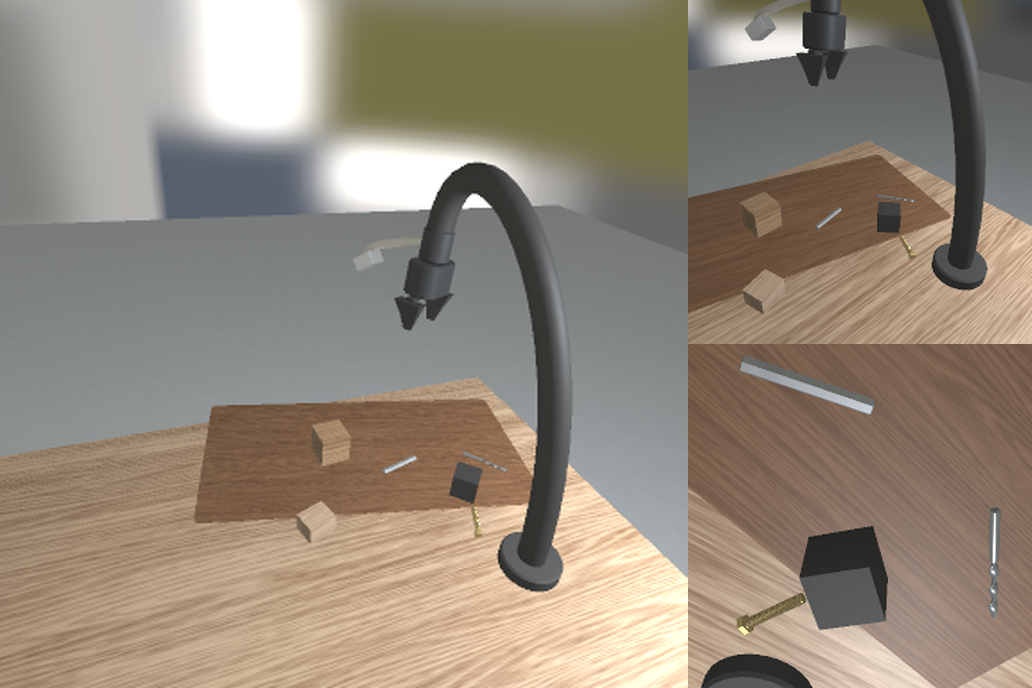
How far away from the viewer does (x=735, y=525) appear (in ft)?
1.331

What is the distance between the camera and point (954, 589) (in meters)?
0.422

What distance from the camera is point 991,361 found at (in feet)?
1.110

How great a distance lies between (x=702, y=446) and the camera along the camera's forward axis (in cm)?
37.6

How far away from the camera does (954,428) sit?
36.0 centimetres

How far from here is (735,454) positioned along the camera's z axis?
0.378m

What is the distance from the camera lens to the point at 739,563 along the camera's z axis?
1.388ft

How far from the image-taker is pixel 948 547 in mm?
404
